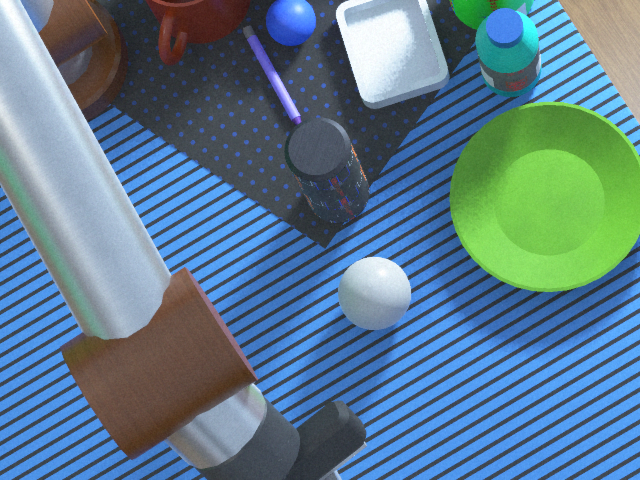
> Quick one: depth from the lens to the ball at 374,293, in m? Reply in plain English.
Roughly 1.70 m from the viewpoint.
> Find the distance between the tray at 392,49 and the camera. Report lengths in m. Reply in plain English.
Roughly 1.81 m from the viewpoint.
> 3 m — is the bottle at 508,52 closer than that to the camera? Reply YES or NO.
YES
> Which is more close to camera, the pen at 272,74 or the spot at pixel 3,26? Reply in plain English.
That would be the spot at pixel 3,26.
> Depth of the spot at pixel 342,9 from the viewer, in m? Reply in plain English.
It's 1.81 m away.
